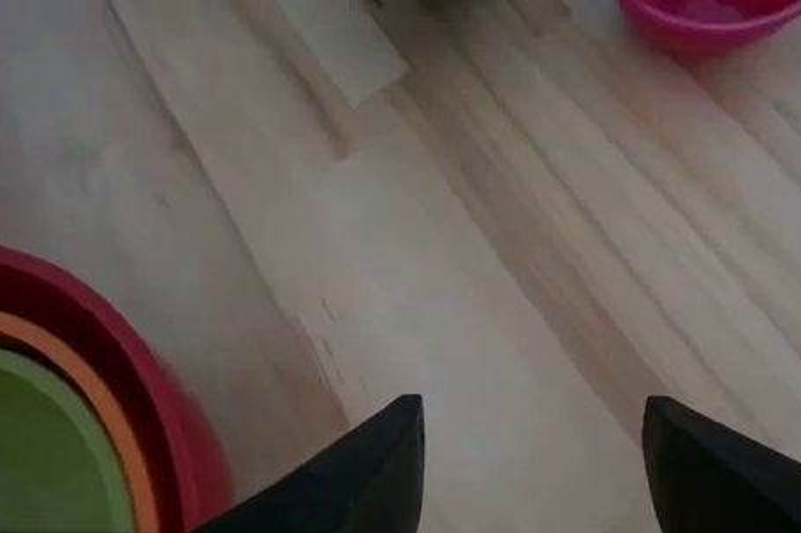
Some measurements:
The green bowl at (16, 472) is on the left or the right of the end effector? Hmm, left.
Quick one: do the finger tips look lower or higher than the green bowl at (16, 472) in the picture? The finger tips are higher in the picture.
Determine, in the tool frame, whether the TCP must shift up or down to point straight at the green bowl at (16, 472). Move down.
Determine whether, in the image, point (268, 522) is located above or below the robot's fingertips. In the image, point (268, 522) is below the robot's fingertips.
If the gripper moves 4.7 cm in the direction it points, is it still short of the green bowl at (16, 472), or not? yes
